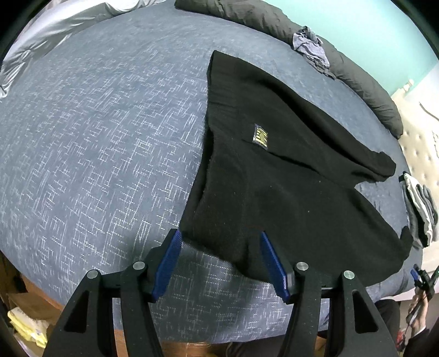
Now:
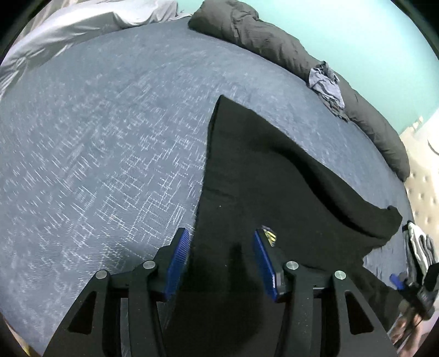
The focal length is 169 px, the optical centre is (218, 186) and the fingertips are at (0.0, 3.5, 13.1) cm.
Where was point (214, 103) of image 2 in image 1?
[209, 58]
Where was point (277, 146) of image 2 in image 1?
[263, 79]
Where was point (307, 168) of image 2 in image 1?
[292, 101]
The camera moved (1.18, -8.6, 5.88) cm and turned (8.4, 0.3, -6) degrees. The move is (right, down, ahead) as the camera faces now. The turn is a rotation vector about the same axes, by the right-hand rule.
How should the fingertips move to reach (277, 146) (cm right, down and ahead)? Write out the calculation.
Match in image 1: (263, 79)
Lens distortion: too large to triangulate
Estimated depth ≈ 20.9 cm
Right of the camera ≈ 7.7 cm
Down from the camera ≈ -5.3 cm
From the fingertips = (right, down, depth) − fingertips = (7.7, -5.3, 20.9) − (0.0, 3.5, 13.1) = (7.7, -8.8, 7.8) cm
Would closing now pinch that exact spot? no
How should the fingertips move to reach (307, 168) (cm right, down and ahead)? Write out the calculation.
Match in image 1: (292, 101)
Lens distortion: too large to triangulate
Estimated depth ≈ 21.6 cm
Right of the camera ≈ 12.5 cm
Down from the camera ≈ -2.6 cm
From the fingertips = (right, down, depth) − fingertips = (12.5, -2.6, 21.6) − (0.0, 3.5, 13.1) = (12.5, -6.1, 8.5) cm
Would closing now pinch that exact spot? no
